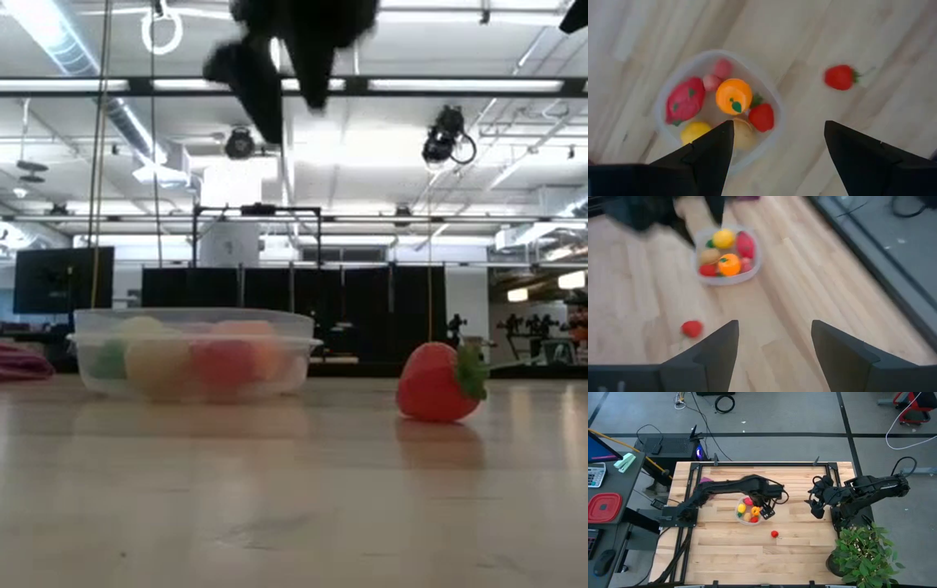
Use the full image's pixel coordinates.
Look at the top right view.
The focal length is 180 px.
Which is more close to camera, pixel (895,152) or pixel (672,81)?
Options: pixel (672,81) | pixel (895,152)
pixel (895,152)
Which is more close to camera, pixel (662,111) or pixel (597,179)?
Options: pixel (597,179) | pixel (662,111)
pixel (597,179)
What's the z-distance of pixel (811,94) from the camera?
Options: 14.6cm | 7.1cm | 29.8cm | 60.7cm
29.8cm
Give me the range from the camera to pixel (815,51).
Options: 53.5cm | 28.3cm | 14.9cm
28.3cm
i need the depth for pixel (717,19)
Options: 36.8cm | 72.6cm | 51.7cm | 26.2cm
26.2cm
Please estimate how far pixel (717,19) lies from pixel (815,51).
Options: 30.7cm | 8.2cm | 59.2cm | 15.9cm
15.9cm
